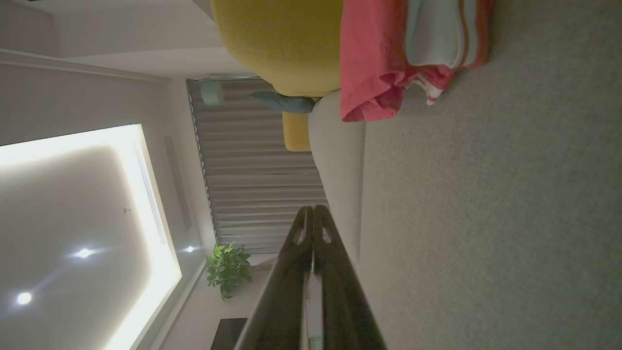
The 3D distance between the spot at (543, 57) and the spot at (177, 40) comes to 2.09 m.
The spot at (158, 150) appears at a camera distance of 3.21 m.
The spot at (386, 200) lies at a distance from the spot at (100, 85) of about 3.12 m.
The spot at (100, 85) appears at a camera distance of 2.27 m.
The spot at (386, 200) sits 0.30 m from the camera.
